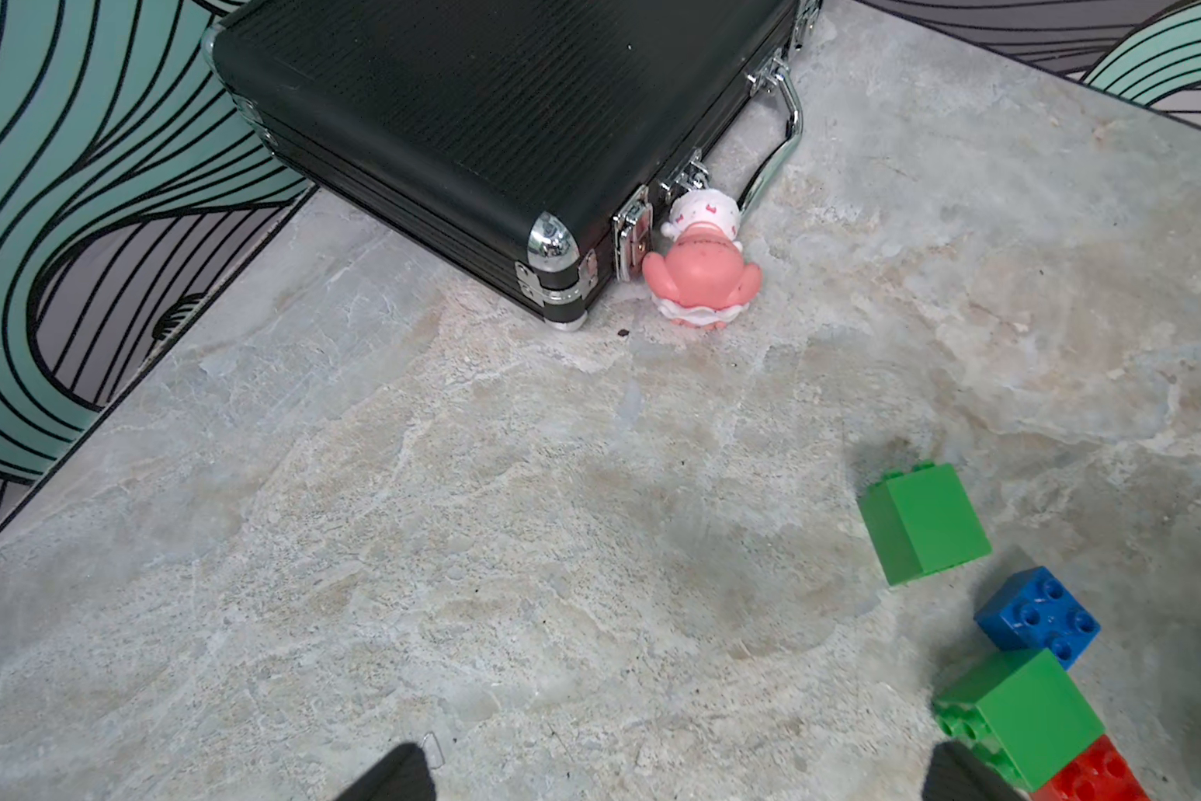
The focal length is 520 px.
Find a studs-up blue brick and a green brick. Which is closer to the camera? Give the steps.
Studs-up blue brick: pixel (1031, 614), depth ≈ 21.7 cm
Green brick: pixel (1015, 712), depth ≈ 19.4 cm
Comparison: 19.4 < 21.7
Closer to the camera: green brick
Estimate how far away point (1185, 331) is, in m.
0.30
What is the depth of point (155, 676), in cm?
20.5
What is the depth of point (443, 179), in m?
0.22
